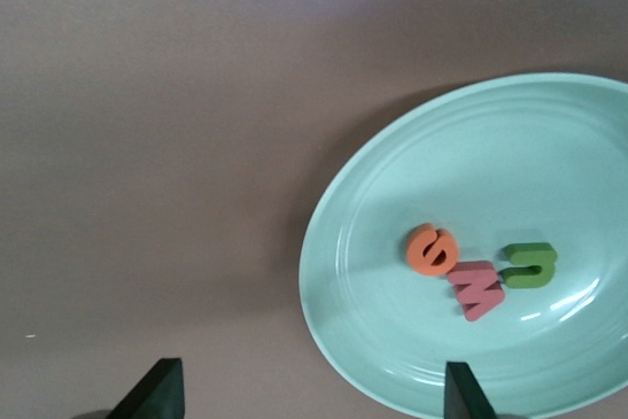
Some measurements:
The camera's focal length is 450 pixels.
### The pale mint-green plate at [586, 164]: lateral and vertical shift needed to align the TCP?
Move the gripper 0.120 meters to the right and 0.075 meters up.

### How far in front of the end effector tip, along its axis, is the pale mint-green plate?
Approximately 0.044 meters.

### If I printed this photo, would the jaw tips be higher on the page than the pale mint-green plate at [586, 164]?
No.

